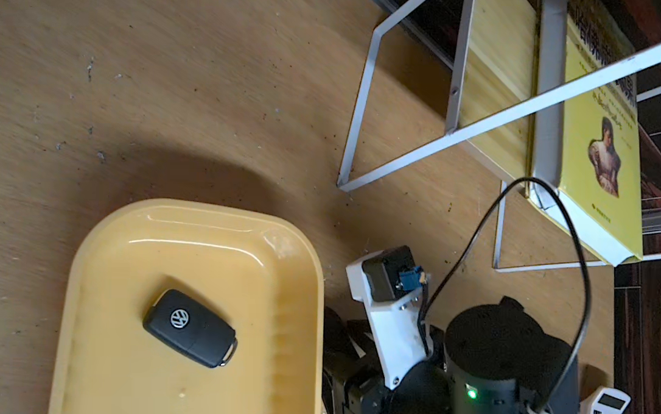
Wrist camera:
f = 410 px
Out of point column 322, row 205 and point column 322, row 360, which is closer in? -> point column 322, row 360
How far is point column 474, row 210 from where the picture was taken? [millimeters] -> 579
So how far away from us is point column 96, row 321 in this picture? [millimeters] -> 310
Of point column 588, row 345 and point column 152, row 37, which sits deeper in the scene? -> point column 588, row 345
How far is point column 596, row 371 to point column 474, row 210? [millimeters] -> 445
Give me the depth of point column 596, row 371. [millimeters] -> 726
